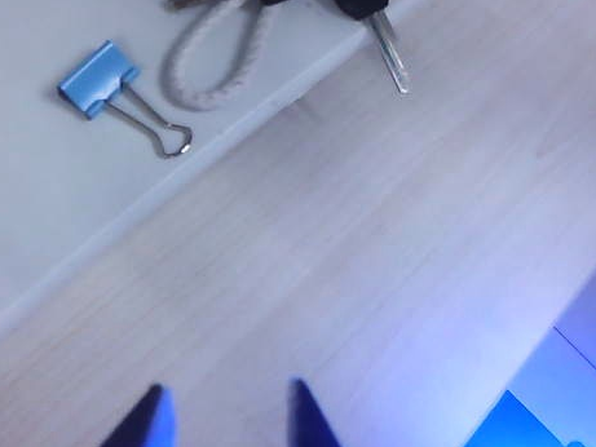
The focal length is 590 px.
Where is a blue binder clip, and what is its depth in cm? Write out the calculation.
Position in the image: (106, 75)
Edge pixels: (82, 64), (174, 157)
Span in the image = √((174 − 82)² + (157 − 64)²) = 131 px
Physical span ≈ 4.5 cm
Depth = focal length × physical span ÷ span in the image = 590 × 4.5 ÷ 131 = 20.3 cm
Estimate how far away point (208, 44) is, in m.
0.229
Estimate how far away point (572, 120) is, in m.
0.320
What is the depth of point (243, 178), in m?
0.277
